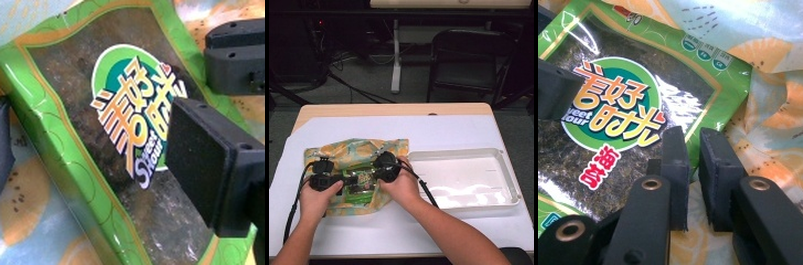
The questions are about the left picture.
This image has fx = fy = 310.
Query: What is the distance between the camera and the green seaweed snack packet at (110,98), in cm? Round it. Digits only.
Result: 12
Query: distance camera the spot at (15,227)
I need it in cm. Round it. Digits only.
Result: 10
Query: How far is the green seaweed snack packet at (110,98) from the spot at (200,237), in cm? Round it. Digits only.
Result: 6
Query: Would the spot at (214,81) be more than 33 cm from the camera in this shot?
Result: No
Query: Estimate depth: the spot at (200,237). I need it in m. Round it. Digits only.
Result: 0.13
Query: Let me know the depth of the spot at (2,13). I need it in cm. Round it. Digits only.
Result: 8
